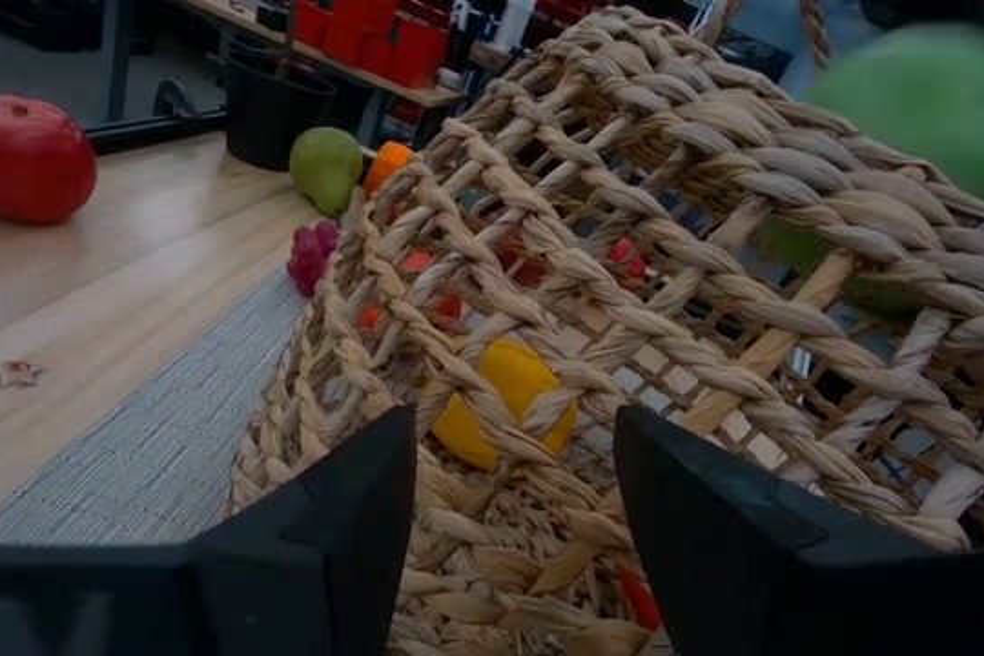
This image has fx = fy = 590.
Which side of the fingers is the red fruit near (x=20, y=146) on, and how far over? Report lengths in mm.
Estimate: 298 mm left.
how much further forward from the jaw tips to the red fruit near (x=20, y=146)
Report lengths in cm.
29.1 cm ahead.
